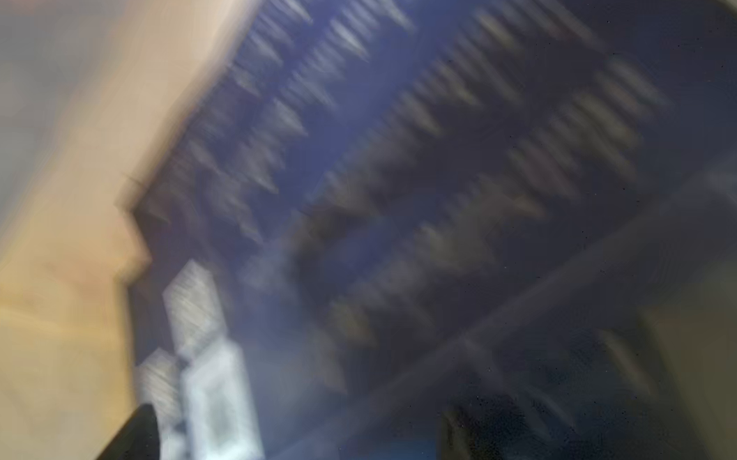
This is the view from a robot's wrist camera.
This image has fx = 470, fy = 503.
Q: i need the depth for the point at (400, 289)
I need it in cm.
A: 11.9 centimeters
Q: Camera distance of the point at (512, 97), in cm?
A: 10.5 centimeters
Q: Tell me the distance between the camera and the point at (159, 404). I need it in cm.
A: 16.6 centimeters
Q: Work out how far the point at (478, 196) is from the point at (728, 39). I need it in cm.
A: 4.9 centimeters
Q: depth from camera for the point at (728, 39)
I need it in cm.
A: 8.6 centimeters
Q: How far into the scene is the point at (260, 195), counting from the camera, in cm?
A: 15.0 centimeters
Q: distance from camera to the point at (327, 350), in cm?
A: 13.1 centimeters
Q: In the actual world, the point at (400, 289) is how far from the point at (159, 404), in cm?
A: 10.4 centimeters
